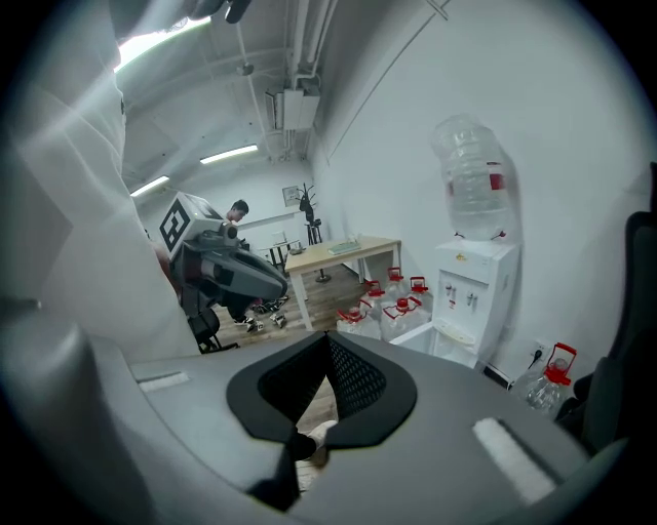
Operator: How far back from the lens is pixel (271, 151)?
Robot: 324.3 centimetres
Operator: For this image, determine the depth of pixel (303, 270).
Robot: 110.0 centimetres
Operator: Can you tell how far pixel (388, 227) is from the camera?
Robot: 136.6 centimetres
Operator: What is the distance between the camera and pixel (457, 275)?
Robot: 51.5 centimetres
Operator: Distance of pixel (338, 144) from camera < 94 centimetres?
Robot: no
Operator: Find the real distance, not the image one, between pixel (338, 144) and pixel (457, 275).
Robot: 227.4 centimetres
